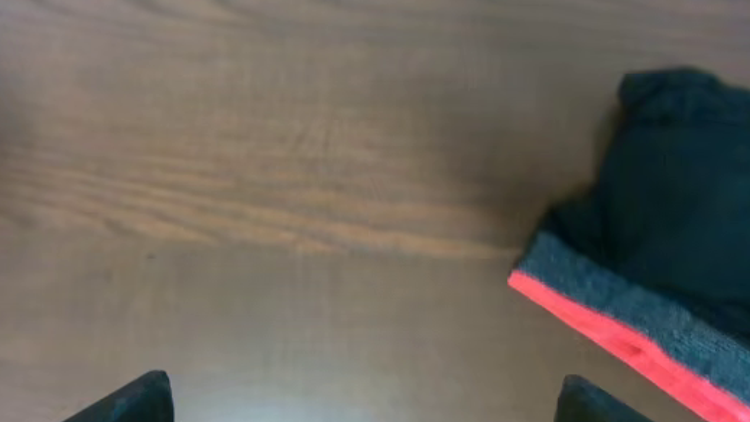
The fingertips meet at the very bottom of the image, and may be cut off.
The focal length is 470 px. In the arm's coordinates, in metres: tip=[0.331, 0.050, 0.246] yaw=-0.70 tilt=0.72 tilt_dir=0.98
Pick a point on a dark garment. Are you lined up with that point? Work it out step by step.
Dark garment: pixel (701, 218)
Going straight down, the gripper lands at: (398, 387)
Offset right in the image ≈ 0.206 m
Offset up in the image ≈ 0.111 m
Image right, in the arm's axes = (cos(yaw), sin(yaw)) = (cos(-0.70), sin(-0.70)) = (0.765, -0.644)
Image up, in the arm's axes = (-sin(yaw), cos(yaw)) = (0.644, 0.765)
Move = offset right × image right + offset up × image up = 0.206 × (0.765, -0.644) + 0.111 × (0.644, 0.765) = (0.229, -0.048) m
Target = tip + move = (0.331, 0.050) + (0.229, -0.048) = (0.560, 0.002) m
Distance to move = √(0.229² + (-0.048)²) = 0.234 m
Lined up (within 0.02 m)? 0.234 ≥ 0.02, so no
